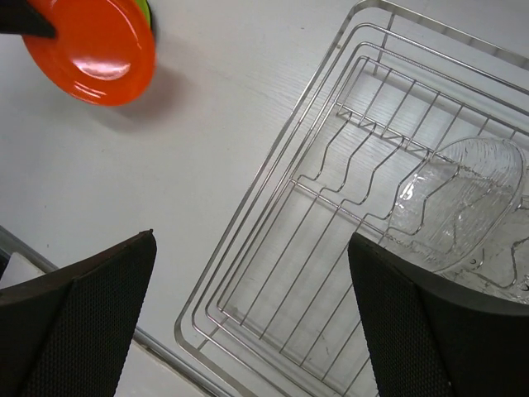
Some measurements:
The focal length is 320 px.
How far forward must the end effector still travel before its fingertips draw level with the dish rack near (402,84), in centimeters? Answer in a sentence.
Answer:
The along-axis distance from the fingertips to the dish rack near (402,84) works out to 28 cm.
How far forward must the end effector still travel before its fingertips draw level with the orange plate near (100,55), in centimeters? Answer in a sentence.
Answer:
The along-axis distance from the fingertips to the orange plate near (100,55) works out to 31 cm.
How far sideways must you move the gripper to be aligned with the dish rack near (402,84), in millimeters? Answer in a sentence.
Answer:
The sideways correction needed to align the end effector with the dish rack near (402,84) is 174 mm right.
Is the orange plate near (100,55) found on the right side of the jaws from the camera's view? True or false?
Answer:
false
